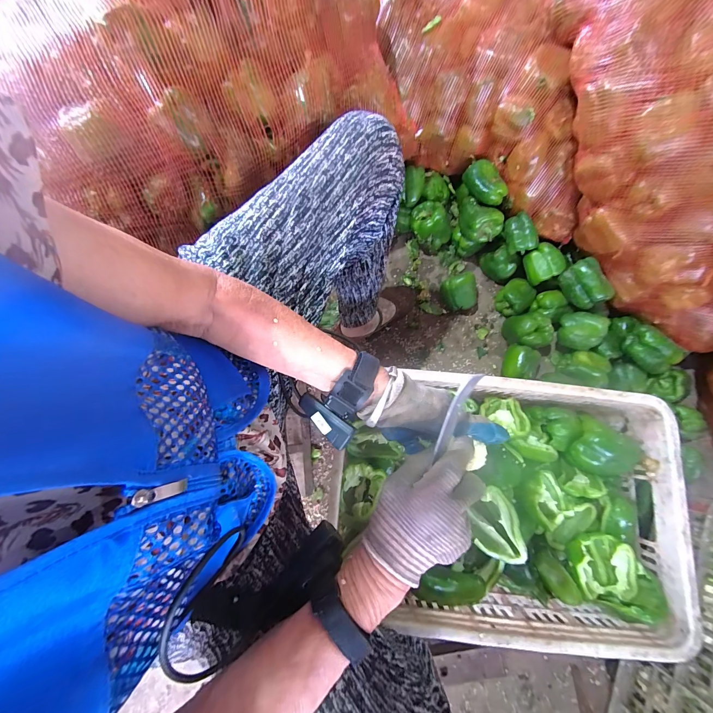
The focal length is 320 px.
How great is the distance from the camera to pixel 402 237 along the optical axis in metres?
0.872

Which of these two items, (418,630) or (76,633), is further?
(418,630)

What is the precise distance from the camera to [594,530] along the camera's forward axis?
511 millimetres

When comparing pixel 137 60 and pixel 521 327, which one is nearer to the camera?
pixel 137 60

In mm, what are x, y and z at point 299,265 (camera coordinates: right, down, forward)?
(-70, -113, 389)

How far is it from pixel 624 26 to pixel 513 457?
0.713 meters

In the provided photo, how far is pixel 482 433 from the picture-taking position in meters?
0.322

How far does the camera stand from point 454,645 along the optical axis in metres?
0.565

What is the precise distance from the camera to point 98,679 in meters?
0.175

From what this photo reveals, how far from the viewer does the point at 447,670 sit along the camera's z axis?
54.5cm

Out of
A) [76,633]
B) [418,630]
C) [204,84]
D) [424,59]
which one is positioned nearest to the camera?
[76,633]

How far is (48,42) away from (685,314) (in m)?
1.195

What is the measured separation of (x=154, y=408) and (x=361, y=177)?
338mm

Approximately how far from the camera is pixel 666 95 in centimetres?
48.3

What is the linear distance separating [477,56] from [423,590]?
3.323 feet

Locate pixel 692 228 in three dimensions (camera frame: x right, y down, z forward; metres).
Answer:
(0.591, -0.225, 0.556)

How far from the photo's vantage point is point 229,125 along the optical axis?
495 millimetres

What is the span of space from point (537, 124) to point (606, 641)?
0.904 m

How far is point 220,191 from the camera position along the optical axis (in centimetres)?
53.0

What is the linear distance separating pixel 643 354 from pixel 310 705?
84.4cm

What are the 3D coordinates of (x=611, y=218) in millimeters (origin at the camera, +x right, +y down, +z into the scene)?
(499, -269, 616)

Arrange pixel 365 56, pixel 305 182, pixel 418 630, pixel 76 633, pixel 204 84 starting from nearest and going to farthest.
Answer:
pixel 76 633
pixel 305 182
pixel 418 630
pixel 204 84
pixel 365 56

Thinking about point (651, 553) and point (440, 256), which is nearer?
point (651, 553)
